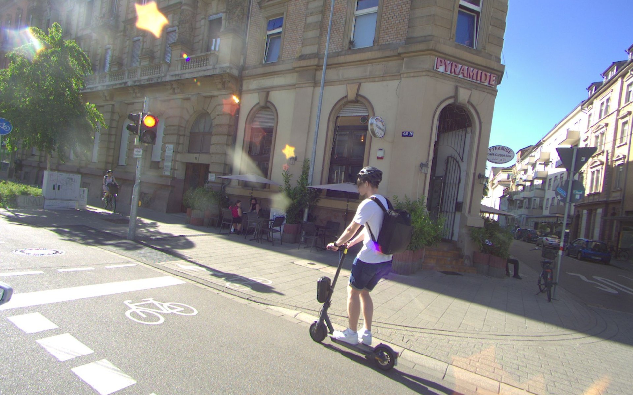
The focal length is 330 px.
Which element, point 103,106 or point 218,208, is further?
point 103,106

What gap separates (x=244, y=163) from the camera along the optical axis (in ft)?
44.8

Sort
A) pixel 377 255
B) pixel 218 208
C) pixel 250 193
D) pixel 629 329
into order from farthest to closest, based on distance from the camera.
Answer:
pixel 250 193 > pixel 218 208 > pixel 629 329 > pixel 377 255

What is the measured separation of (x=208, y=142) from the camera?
50.3ft

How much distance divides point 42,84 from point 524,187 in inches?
2830

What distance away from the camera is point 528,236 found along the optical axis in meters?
35.9

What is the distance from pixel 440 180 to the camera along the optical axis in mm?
11524

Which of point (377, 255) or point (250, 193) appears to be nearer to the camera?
point (377, 255)

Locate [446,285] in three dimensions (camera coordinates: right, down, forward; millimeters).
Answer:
(3040, 1803, 7693)

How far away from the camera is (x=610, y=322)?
22.0ft

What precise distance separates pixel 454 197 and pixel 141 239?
31.6 feet

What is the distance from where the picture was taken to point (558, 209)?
121 feet

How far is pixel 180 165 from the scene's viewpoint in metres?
16.1

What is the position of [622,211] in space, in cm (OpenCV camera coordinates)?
(2362, 38, 2522)

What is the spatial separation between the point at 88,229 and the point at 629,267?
92.0ft

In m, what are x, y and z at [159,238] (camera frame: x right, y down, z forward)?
(-4.49, 0.88, 9.23)

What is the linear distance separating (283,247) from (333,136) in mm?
4268

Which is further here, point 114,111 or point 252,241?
point 114,111

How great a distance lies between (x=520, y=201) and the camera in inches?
2571

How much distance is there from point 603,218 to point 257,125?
27390 mm

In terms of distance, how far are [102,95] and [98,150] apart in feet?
10.6

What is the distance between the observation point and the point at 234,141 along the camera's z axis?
13.9 metres

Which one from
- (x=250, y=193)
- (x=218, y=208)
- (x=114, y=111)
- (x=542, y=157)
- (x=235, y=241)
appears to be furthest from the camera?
(x=542, y=157)
